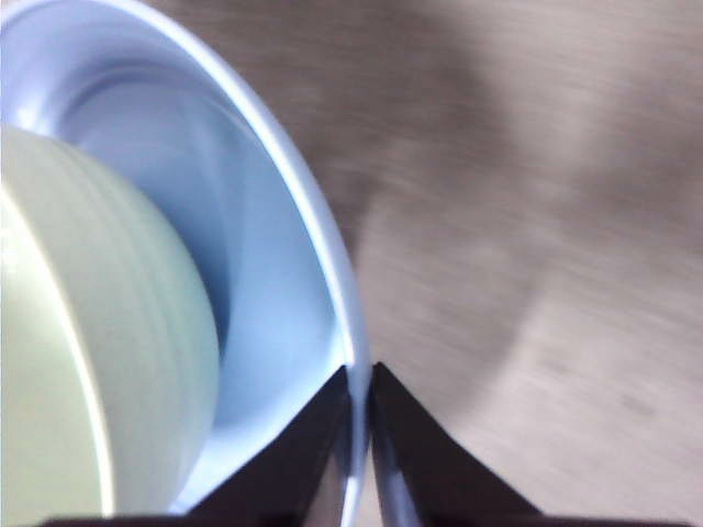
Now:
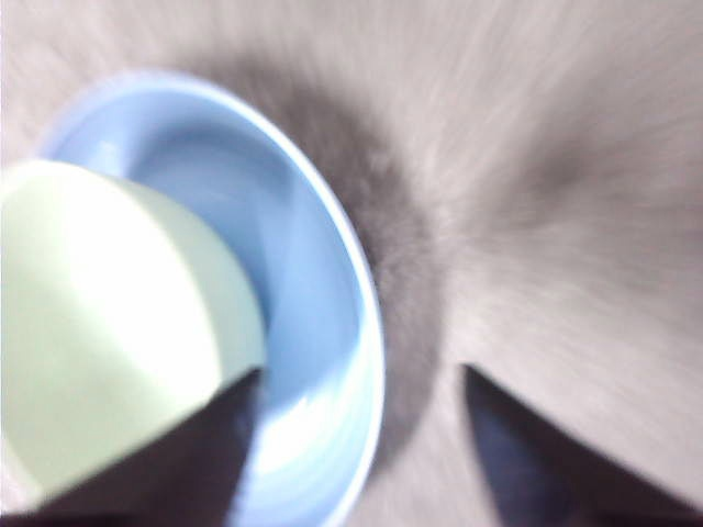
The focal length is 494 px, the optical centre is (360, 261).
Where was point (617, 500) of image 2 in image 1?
on the gripper
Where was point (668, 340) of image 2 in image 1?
[461, 251]
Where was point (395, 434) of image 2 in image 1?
hidden
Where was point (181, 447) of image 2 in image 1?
on the gripper
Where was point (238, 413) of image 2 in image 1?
on the gripper
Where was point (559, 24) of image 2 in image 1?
out of view
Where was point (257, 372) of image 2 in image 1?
on the gripper
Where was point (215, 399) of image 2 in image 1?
on the gripper
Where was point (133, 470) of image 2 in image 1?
on the gripper
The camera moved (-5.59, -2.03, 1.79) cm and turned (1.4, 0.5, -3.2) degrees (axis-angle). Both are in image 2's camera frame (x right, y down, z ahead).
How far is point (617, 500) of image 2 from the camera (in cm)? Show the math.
Same point in image 1: it moves with the camera, so can't triangulate
Depth ≈ 6.8 cm
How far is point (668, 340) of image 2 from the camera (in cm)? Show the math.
Same point in image 1: (461, 251)
Lens distortion: small
Without the rotation = (461, 251) rotated by (-1.4, -0.5, 3.2) degrees = (457, 269)
Disparity in x = 457 − 668 = -211 px
Pixels from centre = 457 − 360 = 97 px
Depth = (focal length × move right − pixels from centre × move ahead) / disparity = (494 × (-5.59) − 97 × 1.79) / (-211) = (-2761.46 − 173.63) / (-211) = -2935.09 / (-211) = 13.9 cm
